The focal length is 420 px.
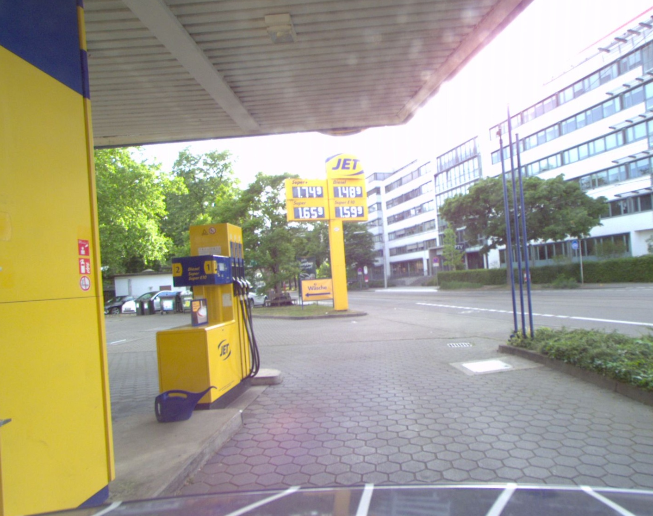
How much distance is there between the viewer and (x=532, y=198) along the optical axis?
29.1 metres

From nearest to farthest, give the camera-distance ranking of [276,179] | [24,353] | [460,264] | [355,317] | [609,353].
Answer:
1. [24,353]
2. [609,353]
3. [355,317]
4. [276,179]
5. [460,264]

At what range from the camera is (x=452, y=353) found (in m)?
9.15

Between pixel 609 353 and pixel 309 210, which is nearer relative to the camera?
pixel 609 353

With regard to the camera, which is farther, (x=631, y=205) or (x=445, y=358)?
(x=631, y=205)

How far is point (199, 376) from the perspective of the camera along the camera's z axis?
15.6 feet

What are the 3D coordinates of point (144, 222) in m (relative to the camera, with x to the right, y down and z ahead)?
(-15.35, -2.96, 38.53)

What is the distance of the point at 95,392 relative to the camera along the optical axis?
2.90m

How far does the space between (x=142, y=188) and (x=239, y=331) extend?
3656 centimetres

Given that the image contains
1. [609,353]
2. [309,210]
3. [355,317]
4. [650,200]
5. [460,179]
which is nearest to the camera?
[609,353]

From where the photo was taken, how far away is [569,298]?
2062cm

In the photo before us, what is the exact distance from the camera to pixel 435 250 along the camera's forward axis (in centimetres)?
6293

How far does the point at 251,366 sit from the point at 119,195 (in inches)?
1403

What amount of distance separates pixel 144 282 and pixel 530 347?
3612cm

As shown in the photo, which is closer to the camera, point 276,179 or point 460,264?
point 276,179

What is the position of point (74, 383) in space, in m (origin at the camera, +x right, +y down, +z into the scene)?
(-1.49, 0.76, 2.69)

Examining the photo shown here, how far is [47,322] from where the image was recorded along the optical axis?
2548mm

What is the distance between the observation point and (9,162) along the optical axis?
7.93ft

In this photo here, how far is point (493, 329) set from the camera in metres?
12.9

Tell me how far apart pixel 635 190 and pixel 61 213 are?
42277 millimetres

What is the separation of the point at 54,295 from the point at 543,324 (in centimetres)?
1385

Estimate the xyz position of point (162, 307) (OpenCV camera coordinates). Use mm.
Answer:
(-11358, 3522, 31246)

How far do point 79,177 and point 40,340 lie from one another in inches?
41.2
